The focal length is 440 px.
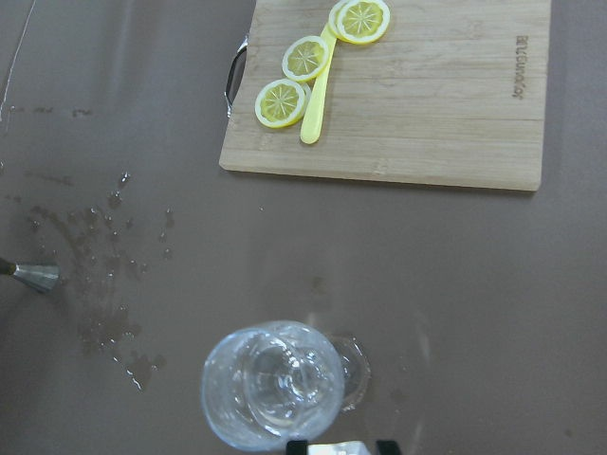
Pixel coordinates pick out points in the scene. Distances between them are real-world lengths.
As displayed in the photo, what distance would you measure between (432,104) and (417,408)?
0.290 meters

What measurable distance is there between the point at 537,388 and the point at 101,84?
636 mm

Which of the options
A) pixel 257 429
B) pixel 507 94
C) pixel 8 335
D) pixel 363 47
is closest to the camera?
pixel 257 429

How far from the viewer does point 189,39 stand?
0.588 m

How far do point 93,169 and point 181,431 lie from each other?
0.350 metres

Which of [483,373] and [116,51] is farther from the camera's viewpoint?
[116,51]

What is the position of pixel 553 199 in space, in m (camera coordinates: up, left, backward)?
(0.024, -0.226, -0.398)

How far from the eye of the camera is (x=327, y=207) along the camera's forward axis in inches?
18.24

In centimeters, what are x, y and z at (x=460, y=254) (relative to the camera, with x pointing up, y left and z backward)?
(-2.7, -14.6, -41.0)

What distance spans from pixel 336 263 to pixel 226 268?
4.86 inches

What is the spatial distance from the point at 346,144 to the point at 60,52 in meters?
0.494

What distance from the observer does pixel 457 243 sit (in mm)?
414

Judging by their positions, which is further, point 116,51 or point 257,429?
point 116,51

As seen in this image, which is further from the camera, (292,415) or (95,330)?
(95,330)

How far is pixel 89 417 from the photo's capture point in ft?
1.582

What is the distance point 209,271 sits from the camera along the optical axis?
0.486 metres

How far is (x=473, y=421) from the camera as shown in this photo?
371 millimetres

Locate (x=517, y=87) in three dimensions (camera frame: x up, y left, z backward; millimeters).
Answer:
(133, -204, -420)

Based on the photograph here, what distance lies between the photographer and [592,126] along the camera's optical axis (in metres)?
0.405

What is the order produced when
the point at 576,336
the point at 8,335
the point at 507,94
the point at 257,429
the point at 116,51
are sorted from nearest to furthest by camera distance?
1. the point at 257,429
2. the point at 576,336
3. the point at 507,94
4. the point at 8,335
5. the point at 116,51

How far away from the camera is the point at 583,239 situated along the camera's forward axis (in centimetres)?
38.2

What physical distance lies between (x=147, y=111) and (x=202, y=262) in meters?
0.229

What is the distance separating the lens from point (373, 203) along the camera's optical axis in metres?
0.449
